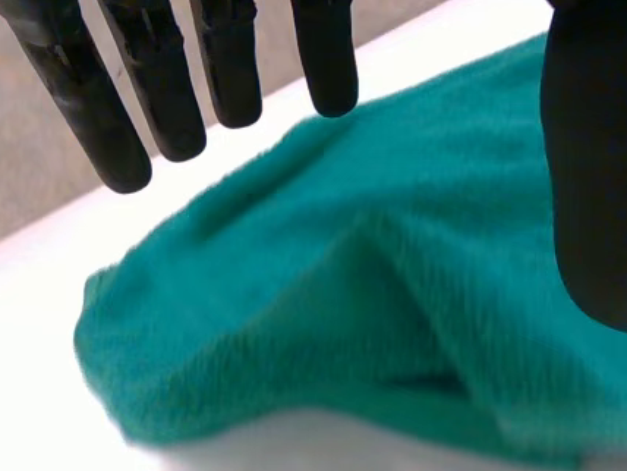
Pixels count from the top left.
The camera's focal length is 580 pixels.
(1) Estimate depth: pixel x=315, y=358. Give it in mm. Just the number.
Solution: 227
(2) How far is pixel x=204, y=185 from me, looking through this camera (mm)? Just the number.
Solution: 547
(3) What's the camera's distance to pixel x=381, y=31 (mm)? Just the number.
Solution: 760
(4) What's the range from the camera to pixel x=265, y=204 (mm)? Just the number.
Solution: 397
